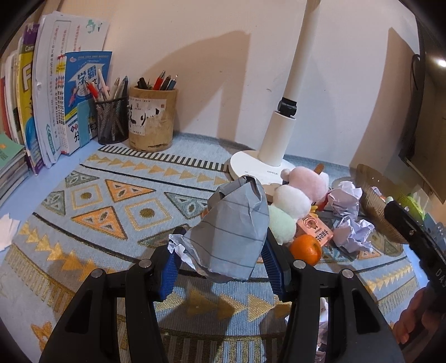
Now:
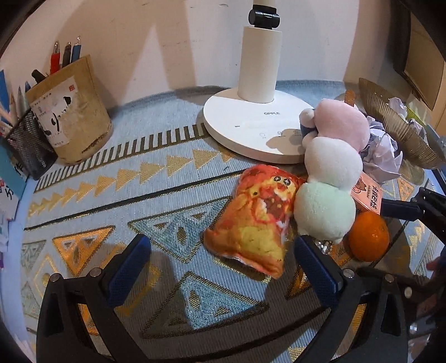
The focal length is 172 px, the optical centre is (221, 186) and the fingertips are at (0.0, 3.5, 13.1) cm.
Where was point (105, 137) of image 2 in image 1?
[166, 146]
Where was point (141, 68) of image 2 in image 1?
[204, 114]
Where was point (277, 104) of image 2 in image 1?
[280, 169]
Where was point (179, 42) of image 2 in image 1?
[232, 106]
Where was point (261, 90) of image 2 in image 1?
[271, 157]
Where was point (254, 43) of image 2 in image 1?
[275, 124]
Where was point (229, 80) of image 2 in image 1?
[256, 144]
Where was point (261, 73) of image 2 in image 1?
[274, 145]
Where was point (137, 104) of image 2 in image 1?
[192, 137]
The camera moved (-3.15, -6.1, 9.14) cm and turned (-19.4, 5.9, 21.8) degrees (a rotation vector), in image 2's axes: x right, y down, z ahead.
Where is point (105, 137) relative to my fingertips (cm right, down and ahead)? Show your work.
In image 1: (166, 146)
Lens distortion: too large to triangulate
Depth ≈ 17.6 cm
Right of the camera ≈ -14.7 cm
Down from the camera ≈ -6.2 cm
Offset = (right, down, depth) - fingertips = (-14.7, -6.2, 17.6) - (0.0, 3.5, 13.1) = (-14.7, -9.7, 4.5) cm
If I closed now, would that point be between the fingertips? no
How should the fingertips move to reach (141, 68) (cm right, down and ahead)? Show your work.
In image 1: (204, 114)
Lens distortion: too large to triangulate
Depth ≈ 17.9 cm
Right of the camera ≈ -11.2 cm
Down from the camera ≈ -16.5 cm
Offset = (right, down, depth) - fingertips = (-11.2, -16.5, 17.9) - (0.0, 3.5, 13.1) = (-11.2, -20.0, 4.8) cm
If I closed now, would that point be between the fingertips? no
